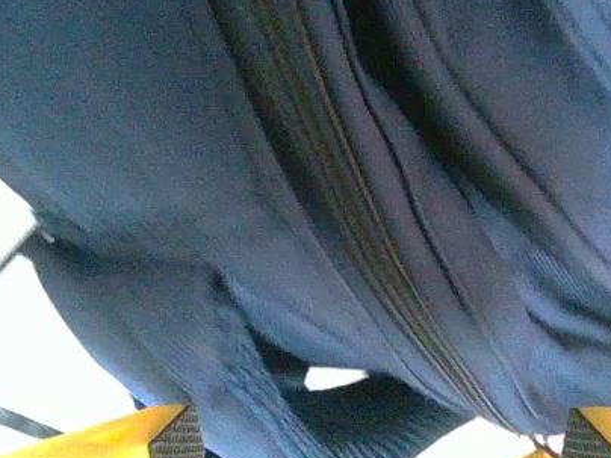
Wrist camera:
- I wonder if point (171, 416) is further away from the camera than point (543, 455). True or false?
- false
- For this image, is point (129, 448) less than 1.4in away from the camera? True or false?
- false
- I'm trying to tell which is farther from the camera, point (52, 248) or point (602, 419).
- point (52, 248)
